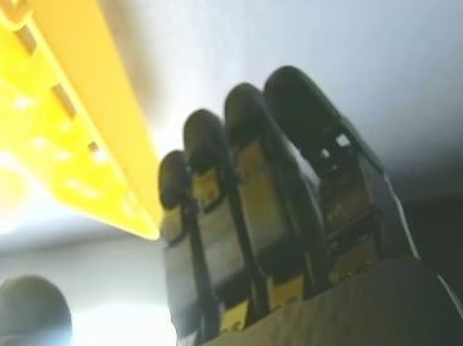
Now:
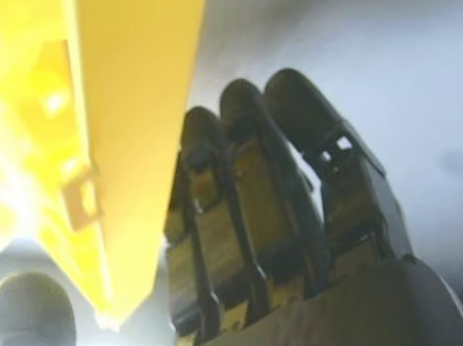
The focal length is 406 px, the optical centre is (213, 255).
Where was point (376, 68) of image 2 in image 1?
out of view
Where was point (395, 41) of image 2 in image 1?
out of view
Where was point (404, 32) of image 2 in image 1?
out of view
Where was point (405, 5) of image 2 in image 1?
out of view
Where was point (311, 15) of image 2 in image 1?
out of view
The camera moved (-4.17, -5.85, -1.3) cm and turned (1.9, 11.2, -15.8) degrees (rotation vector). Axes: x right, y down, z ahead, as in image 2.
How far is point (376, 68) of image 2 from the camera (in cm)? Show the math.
In image 1: out of view, so can't triangulate
Depth ~ 17.3 cm
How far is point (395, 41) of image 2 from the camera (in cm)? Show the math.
In image 1: out of view, so can't triangulate
Depth ~ 16.1 cm
